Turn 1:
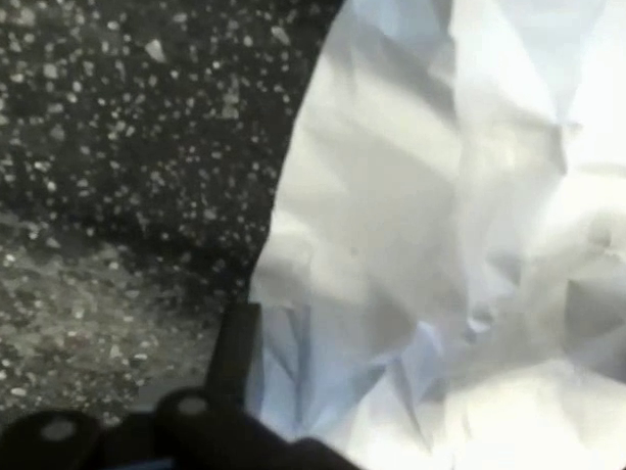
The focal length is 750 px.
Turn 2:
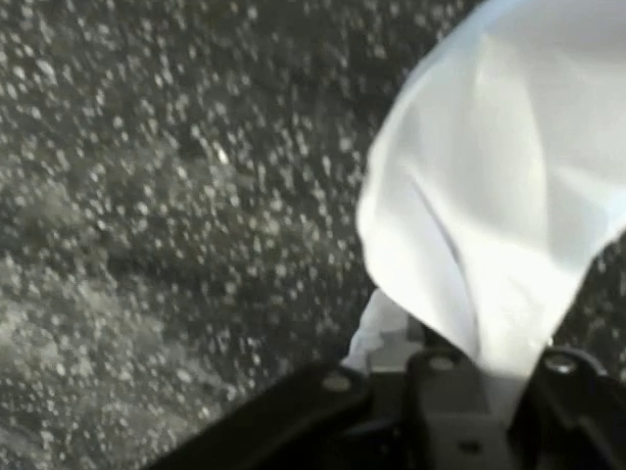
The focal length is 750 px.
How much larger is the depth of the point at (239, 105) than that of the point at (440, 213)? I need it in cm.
About 3.0 centimetres.
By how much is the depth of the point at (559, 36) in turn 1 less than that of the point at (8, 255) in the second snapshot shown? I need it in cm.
8.0 centimetres.
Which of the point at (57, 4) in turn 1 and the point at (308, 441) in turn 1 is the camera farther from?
The point at (57, 4) in turn 1.
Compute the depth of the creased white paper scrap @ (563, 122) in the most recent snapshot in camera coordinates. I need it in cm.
About 13.0 centimetres.
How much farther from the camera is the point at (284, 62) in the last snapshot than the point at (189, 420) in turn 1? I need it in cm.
4.9 centimetres.
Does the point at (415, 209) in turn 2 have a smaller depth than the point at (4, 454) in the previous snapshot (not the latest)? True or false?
False.
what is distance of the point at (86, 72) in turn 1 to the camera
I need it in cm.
About 15.1 centimetres.
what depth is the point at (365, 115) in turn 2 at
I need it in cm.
About 15.9 centimetres.
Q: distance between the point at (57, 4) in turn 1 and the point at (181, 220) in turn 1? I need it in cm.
About 5.2 centimetres.
